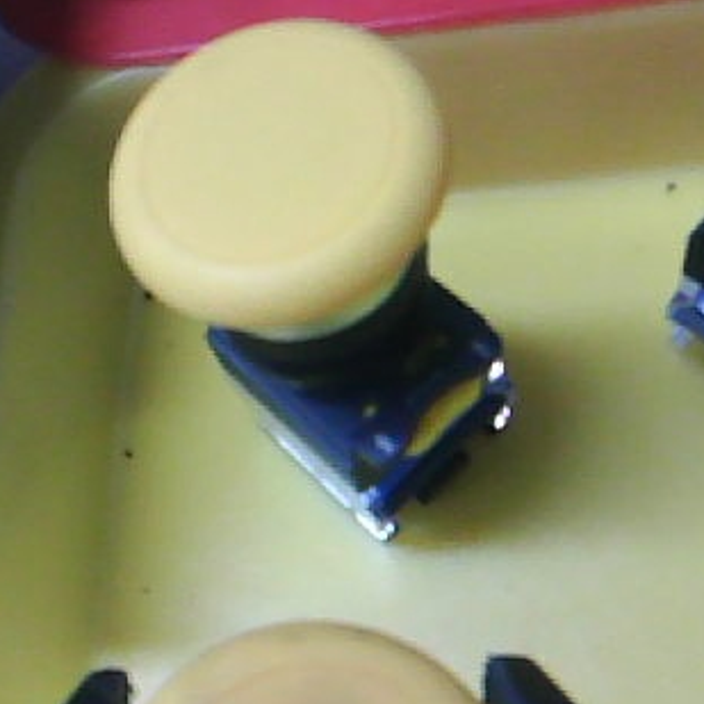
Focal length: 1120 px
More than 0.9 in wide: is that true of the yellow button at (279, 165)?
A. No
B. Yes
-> B
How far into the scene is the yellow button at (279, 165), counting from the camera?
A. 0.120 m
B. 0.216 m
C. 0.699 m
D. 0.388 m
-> A
